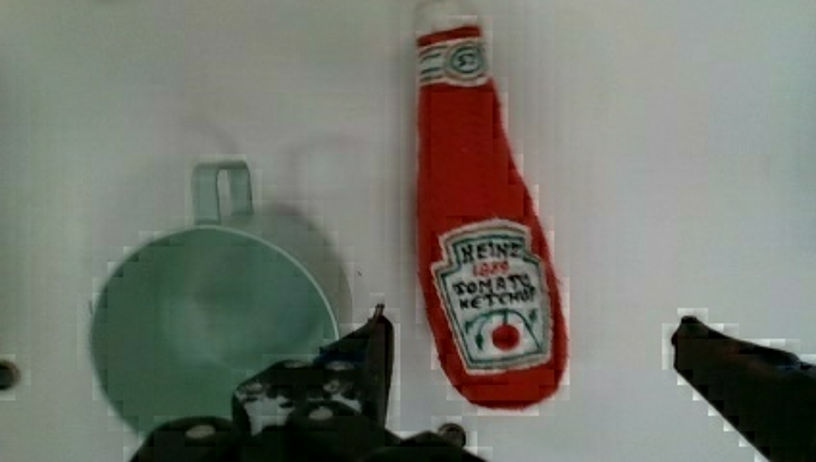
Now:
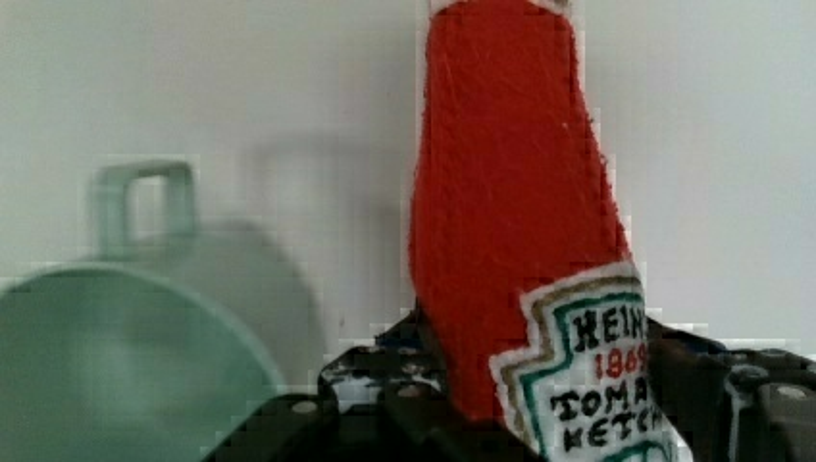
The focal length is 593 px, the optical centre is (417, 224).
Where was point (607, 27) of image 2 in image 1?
[552, 116]
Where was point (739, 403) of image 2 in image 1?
on the gripper
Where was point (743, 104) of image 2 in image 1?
[652, 159]
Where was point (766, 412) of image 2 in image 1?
on the gripper
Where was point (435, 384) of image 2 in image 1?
on the gripper
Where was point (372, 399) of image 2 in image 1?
on the gripper
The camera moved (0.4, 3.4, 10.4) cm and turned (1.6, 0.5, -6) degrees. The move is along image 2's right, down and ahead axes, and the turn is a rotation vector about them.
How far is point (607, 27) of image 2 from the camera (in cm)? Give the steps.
Match in image 1: (552, 116)
Lens distortion: small
Without the rotation = (552, 116) rotated by (-1.6, -0.5, 6) degrees = (556, 148)
Shift in y = 148 - 27 = 121 px
Pixels from centre = 148 - 224 = -76 px
Depth = (focal length * move down - pixels from centre * move ahead) / shift = (593 * 3.4 - (-76) * 10.4) / 121 = (2016.2 - (-790.4)) / 121 = 2806.6 / 121 = 23.2 cm
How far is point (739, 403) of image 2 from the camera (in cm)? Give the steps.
Match in image 1: it moves with the camera, so can't triangulate
Depth by eye ~ 11.5 cm
